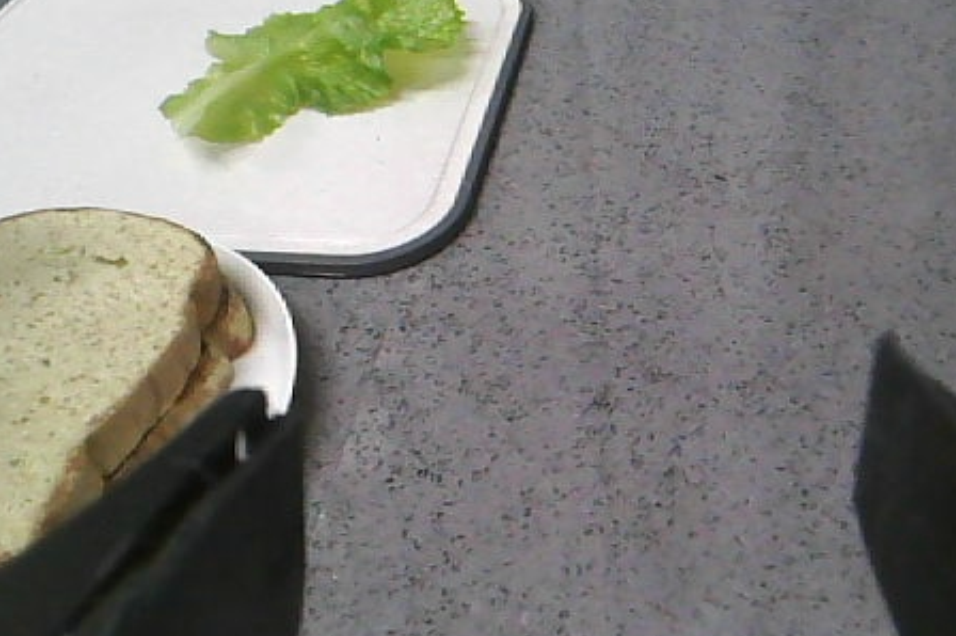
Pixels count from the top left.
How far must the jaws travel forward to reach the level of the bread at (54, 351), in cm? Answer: 19.9 cm.
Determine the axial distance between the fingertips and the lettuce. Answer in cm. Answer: 40.2 cm.
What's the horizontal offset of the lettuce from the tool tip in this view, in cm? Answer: Left: 12.0 cm.
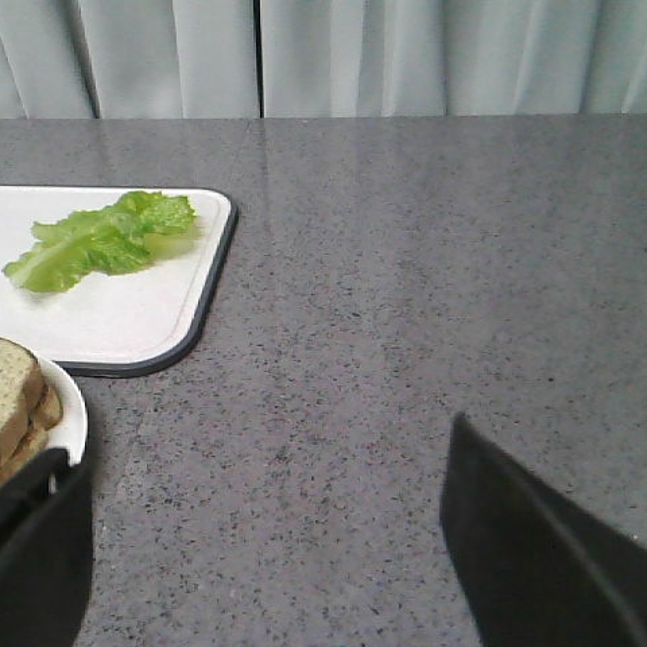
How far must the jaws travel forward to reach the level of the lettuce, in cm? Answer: 40.2 cm.
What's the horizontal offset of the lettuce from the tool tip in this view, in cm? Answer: Left: 11.7 cm.
